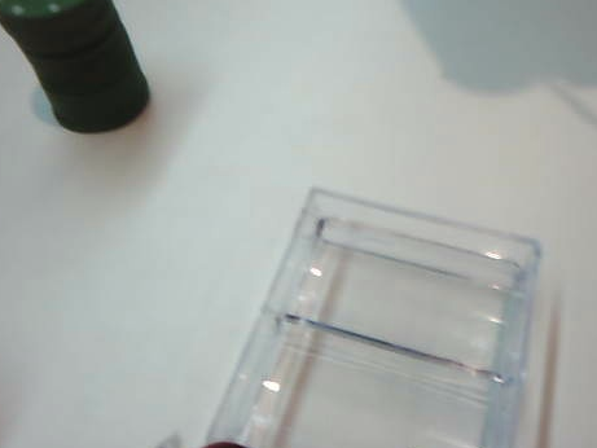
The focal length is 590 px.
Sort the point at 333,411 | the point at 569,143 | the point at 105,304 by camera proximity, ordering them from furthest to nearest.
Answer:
the point at 569,143 → the point at 105,304 → the point at 333,411

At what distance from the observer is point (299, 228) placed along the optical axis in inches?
8.50

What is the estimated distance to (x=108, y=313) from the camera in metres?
0.202

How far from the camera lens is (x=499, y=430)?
16.8cm

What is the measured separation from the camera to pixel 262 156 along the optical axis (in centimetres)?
23.8

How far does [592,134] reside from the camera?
0.755 ft

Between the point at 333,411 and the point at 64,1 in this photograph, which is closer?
the point at 333,411

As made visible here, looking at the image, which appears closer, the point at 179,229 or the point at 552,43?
the point at 179,229

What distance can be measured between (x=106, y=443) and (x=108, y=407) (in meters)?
0.011

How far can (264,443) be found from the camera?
0.565ft

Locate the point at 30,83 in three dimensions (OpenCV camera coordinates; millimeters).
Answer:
(-117, -62, 272)

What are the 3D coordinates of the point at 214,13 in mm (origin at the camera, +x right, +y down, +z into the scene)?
(-40, -102, 293)

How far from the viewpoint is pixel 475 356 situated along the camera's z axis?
182 mm

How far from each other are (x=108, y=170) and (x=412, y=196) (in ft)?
0.392

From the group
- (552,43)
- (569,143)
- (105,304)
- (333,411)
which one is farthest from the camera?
(552,43)

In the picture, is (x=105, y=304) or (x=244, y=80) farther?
(x=244, y=80)

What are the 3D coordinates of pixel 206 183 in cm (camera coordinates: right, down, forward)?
(-3.5, -1.6, 23.2)

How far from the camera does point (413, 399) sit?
176mm

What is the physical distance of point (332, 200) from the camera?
0.729 ft

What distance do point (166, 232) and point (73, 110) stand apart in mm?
67

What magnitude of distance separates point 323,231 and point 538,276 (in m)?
0.077

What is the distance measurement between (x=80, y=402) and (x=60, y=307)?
3.6cm
